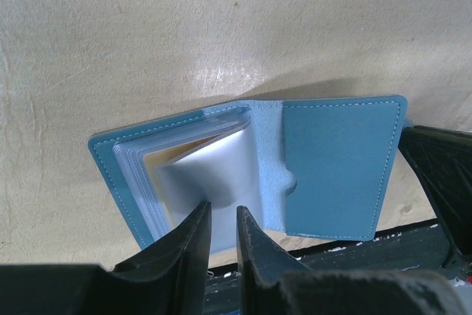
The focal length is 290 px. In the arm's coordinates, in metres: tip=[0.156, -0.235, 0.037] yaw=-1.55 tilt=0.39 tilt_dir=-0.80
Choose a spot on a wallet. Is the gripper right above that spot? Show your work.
Wallet: at (290, 158)
Spot straight below the gripper: (220, 203)
Error right in the picture ≈ 0.042 m
Error up in the picture ≈ 0.016 m
Picture right, in the arm's axes = (cos(yaw), sin(yaw)) = (cos(-1.55), sin(-1.55)) = (0.021, -1.000)
Picture up, in the arm's axes = (-sin(yaw), cos(yaw)) = (1.000, 0.021)
Move = error right × picture right + error up × picture up = 0.042 × (0.021, -1.000) + 0.016 × (1.000, 0.021) = (0.017, -0.042) m
Goal = tip + move = (0.156, -0.235) + (0.017, -0.042) = (0.173, -0.277) m
Length of the move = √(0.017² + (-0.042)²) = 0.045 m
Lined up (within 0.02 m)? 0.045 ≥ 0.02, so no
